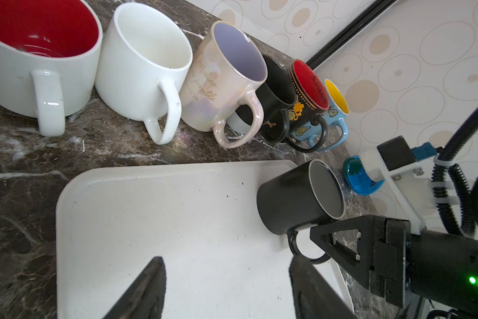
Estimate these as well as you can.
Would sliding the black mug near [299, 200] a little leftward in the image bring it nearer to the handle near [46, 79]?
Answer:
Yes.
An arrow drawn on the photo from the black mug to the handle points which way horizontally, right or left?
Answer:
Left.
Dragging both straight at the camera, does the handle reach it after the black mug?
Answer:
No.
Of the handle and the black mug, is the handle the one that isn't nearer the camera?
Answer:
No.
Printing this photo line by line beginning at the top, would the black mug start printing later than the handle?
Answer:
Yes.
